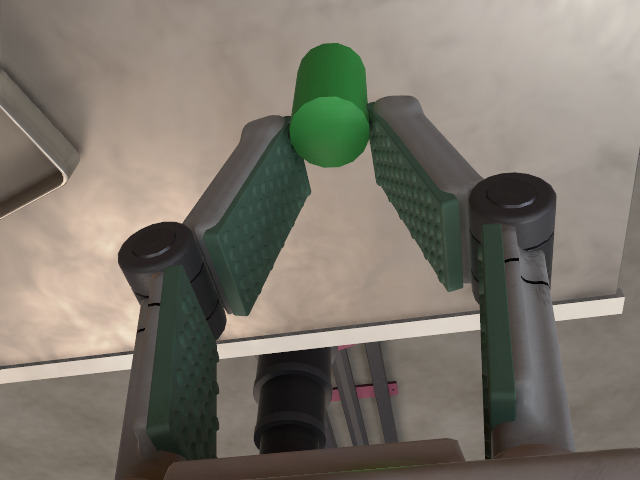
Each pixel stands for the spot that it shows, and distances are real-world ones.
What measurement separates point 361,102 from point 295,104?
0.02 meters

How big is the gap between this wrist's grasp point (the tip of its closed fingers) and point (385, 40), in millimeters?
306

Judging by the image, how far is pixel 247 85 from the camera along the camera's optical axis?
457 millimetres

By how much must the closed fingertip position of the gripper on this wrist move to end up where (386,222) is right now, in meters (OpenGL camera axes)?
(0.055, -0.004, -0.378)

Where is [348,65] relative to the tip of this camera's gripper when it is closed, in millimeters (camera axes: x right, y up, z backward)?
(3, 27, -4)

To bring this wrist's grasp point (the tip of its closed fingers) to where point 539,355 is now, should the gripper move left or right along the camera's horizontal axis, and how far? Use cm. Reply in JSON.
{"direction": "right", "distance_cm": 2.9}

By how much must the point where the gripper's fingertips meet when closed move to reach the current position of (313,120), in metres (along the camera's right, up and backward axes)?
(-0.006, 0.009, 0.011)

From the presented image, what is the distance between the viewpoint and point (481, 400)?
6.508 feet

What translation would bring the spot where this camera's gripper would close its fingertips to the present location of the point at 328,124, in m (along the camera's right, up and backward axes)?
(-0.002, 0.009, 0.011)

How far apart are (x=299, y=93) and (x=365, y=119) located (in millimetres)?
19

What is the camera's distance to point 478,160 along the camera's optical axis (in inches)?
19.47

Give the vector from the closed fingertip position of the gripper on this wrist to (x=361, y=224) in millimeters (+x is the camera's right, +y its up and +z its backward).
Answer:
(33, -6, -380)

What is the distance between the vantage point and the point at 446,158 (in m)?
0.13

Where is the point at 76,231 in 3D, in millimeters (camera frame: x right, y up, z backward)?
(-220, 8, -547)

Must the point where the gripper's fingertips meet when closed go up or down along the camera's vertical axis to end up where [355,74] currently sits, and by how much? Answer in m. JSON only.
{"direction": "up", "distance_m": 0.024}

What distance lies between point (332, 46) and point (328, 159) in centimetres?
3.7

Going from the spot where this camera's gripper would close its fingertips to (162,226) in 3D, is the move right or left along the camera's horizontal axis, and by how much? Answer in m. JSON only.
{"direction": "left", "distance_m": 0.037}

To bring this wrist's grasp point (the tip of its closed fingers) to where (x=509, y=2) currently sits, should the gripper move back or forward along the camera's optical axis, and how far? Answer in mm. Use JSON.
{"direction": "forward", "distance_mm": 259}

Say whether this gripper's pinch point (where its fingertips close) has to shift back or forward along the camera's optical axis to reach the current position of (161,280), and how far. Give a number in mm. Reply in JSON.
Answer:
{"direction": "back", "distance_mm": 43}

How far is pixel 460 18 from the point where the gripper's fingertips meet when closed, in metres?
0.31
